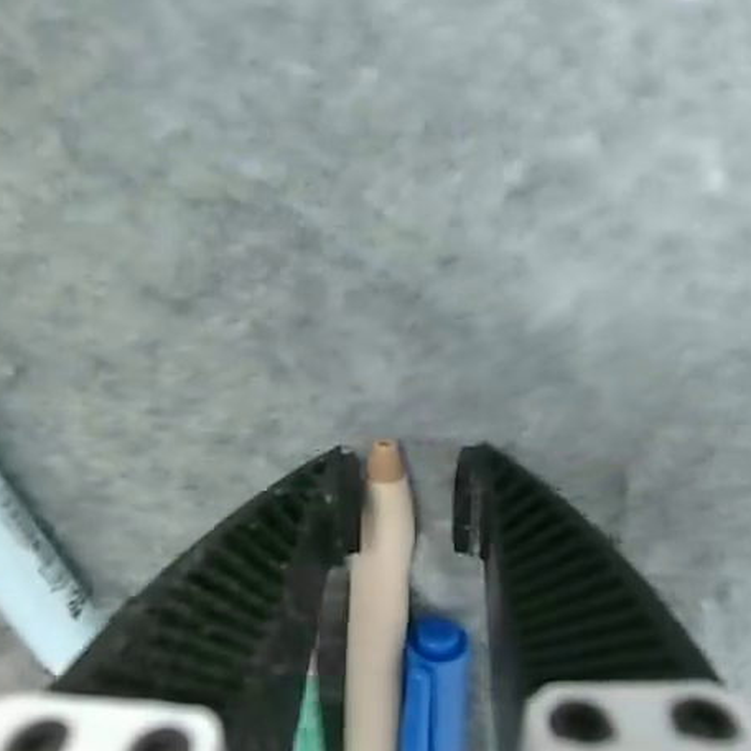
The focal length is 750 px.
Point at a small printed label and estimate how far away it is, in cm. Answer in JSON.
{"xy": [53, 570], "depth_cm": 13.3}
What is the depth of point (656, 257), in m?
0.112
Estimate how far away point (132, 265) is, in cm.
11.5
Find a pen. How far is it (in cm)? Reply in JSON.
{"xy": [379, 570], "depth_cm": 13.0}
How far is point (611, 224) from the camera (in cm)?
11.0
